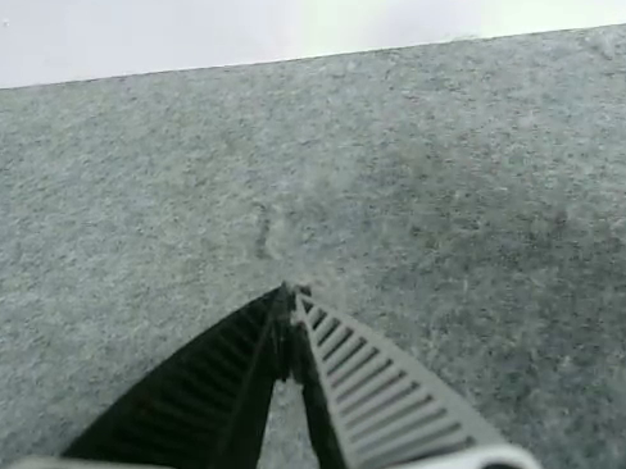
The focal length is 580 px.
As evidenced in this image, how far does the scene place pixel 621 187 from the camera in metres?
0.29

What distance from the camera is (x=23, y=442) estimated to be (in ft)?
0.79

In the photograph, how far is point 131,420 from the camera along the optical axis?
3.58 inches

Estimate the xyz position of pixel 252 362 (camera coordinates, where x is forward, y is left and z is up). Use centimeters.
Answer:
(10.9, 1.1, -2.4)

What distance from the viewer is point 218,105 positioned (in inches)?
16.70

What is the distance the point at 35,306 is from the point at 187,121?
6.82 inches

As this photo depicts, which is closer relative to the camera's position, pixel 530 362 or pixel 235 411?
pixel 235 411

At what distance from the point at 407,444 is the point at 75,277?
268 mm

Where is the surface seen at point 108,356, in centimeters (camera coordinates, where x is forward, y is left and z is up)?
(26.7, 9.3, -5.6)

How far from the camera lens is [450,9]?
424mm

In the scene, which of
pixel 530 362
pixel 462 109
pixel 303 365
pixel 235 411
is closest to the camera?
pixel 235 411

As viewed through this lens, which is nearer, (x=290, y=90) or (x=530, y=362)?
(x=530, y=362)

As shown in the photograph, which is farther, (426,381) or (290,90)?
(290,90)

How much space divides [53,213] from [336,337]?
11.75 inches

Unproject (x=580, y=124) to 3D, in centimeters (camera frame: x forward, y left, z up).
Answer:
(33.5, -15.6, 6.4)

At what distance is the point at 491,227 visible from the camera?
0.28 metres

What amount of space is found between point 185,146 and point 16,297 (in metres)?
0.14

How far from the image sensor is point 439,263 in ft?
0.90

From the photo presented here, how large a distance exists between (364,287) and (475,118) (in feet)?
0.50

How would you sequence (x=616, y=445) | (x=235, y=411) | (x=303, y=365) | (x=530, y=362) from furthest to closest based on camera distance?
(x=530, y=362)
(x=616, y=445)
(x=303, y=365)
(x=235, y=411)

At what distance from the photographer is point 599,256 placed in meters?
0.26

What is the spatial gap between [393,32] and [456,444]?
0.40 meters

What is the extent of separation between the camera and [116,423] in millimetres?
91
